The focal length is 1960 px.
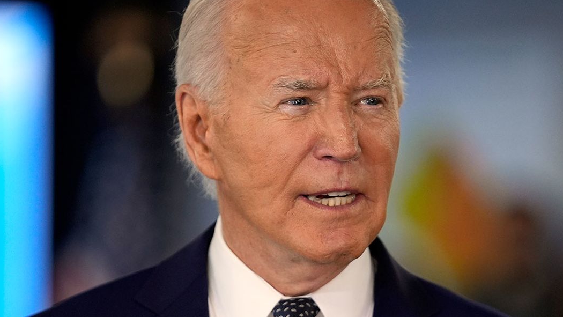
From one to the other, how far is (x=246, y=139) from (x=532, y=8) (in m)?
7.95

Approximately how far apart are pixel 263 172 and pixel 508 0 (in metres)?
8.04

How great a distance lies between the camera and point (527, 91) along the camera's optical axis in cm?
1160

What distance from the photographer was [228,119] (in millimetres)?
3997

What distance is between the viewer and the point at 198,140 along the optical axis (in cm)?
425

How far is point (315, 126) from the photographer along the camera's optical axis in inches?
150

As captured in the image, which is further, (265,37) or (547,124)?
(547,124)

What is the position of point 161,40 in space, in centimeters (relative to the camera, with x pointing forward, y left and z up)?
(1141, 70, 68)

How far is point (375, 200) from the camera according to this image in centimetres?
390

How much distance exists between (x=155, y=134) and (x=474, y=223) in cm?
198

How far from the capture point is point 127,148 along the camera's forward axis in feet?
36.5

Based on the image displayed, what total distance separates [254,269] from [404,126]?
25.4 feet

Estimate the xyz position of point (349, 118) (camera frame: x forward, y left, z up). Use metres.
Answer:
(3.81, -0.13, 0.08)

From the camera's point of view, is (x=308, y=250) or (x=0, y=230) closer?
(x=308, y=250)

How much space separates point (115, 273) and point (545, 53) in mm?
2857

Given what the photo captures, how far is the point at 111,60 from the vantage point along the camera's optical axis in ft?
36.5

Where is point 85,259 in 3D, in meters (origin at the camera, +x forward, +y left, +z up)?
(10.83, 1.08, -0.56)

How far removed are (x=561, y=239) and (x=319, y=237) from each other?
7.80 metres

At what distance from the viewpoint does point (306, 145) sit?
3.80 m

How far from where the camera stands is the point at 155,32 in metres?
11.4
